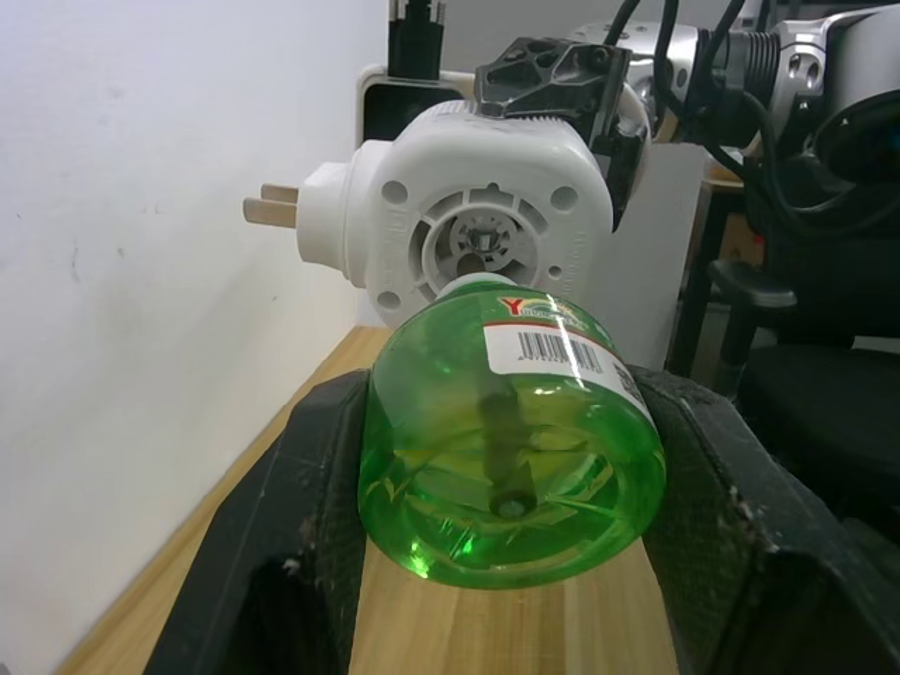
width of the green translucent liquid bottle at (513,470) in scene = 4.0 cm.
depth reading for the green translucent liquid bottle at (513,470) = 7.4 cm.
